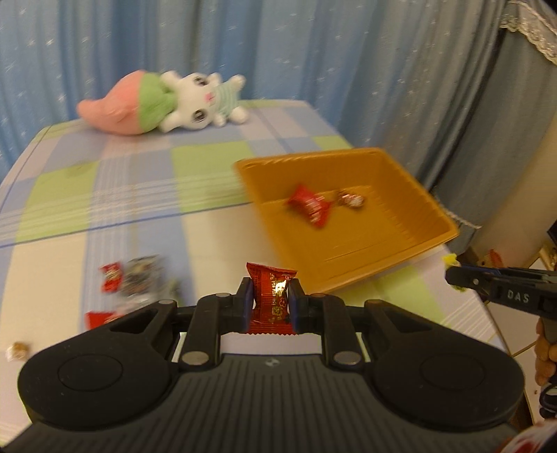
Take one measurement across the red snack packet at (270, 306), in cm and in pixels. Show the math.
Real size ≈ 4.0 cm
Edge pixels: (270, 334), (271, 267)
Size in pixels = √((271 - 270)² + (334 - 267)²) = 67 px
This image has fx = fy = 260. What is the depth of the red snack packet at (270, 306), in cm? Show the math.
Depth = focal length · real size / size in pixels = 260 · 4.0 / 67 = 15.5 cm
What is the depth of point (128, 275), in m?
0.244
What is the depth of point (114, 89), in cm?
40.6
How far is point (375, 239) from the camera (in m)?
0.370
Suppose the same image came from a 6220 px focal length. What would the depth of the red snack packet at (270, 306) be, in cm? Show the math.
Depth = focal length · real size / size in pixels = 6220 · 4.0 / 67 = 371.3 cm
